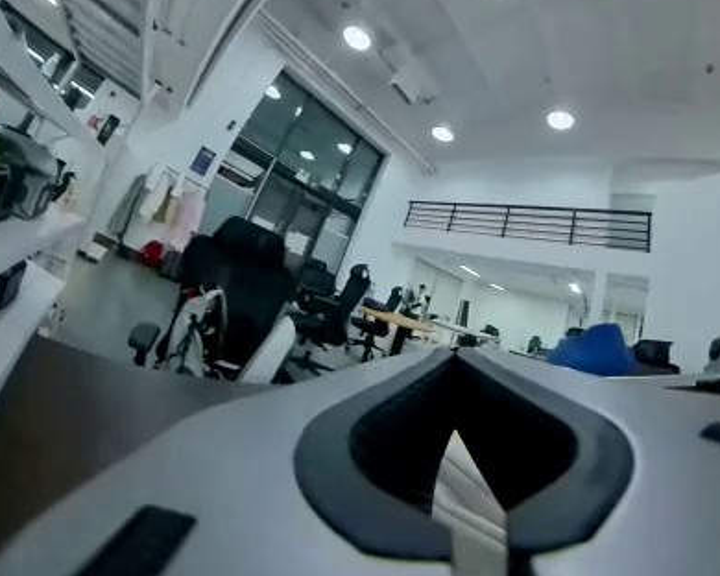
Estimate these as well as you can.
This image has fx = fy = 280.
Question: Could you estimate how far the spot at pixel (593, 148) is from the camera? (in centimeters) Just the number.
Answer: 413.0

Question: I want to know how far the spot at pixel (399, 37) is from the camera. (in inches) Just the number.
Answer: 160.8

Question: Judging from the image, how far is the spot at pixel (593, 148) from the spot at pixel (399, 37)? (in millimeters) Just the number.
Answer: 5021

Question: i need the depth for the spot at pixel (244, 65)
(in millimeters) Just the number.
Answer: 4192

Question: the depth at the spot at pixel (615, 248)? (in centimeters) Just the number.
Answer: 360.6

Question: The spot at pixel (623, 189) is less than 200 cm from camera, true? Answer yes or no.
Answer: no

